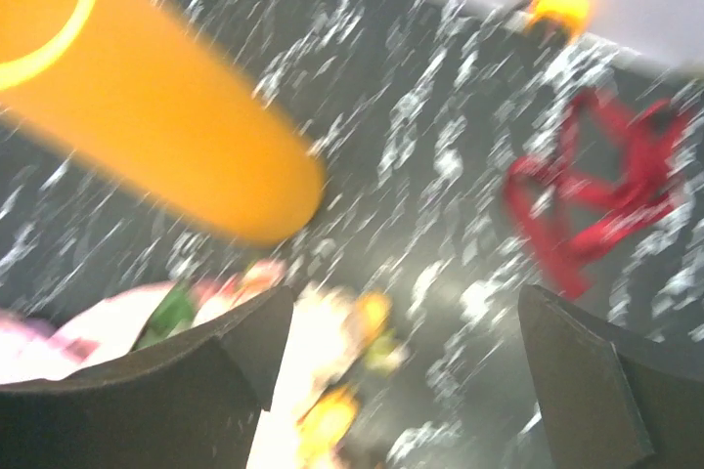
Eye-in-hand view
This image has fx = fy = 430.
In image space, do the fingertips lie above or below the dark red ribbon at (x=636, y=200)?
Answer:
In the 2D image, the fingertips are below the dark red ribbon at (x=636, y=200).
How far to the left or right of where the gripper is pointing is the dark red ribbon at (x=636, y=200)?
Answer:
Something like 23.1 centimetres right.
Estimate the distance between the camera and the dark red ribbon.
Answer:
About 41.1 centimetres.
